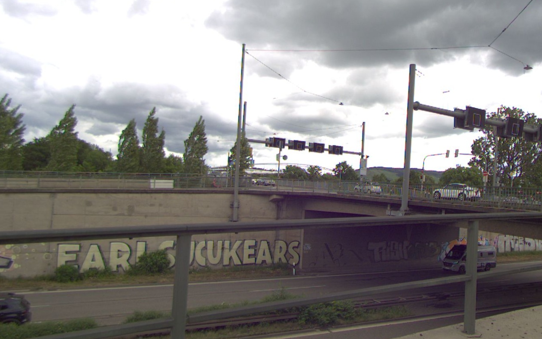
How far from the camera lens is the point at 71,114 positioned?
4114cm

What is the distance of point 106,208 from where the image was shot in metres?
31.7

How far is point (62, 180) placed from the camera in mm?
36420

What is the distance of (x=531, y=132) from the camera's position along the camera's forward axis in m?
30.7

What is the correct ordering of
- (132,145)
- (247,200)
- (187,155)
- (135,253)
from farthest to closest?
(187,155) > (132,145) > (247,200) > (135,253)

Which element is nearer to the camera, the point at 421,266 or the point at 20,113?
the point at 421,266

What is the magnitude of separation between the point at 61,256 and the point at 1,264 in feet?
11.0

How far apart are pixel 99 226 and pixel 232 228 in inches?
395

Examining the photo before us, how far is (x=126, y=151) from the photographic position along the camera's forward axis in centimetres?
4216

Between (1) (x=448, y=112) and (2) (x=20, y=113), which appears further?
(2) (x=20, y=113)

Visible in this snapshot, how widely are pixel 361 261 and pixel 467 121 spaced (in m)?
19.2

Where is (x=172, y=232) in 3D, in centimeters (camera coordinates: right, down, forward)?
(-759, 474, 3361)

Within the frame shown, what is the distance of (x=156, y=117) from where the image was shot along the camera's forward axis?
5016 cm

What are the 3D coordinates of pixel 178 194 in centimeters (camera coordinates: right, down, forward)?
(-714, 191, 3387)

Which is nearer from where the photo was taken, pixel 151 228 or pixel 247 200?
pixel 151 228

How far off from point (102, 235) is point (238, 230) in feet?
33.8

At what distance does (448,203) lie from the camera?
859 inches

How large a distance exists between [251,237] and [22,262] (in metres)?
16.3

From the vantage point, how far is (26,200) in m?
29.7

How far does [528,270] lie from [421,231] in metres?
11.0

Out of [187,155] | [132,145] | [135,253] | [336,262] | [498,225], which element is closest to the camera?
[498,225]

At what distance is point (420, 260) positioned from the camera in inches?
1710

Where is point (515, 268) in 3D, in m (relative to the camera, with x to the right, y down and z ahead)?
(24.73, 9.61, 40.56)
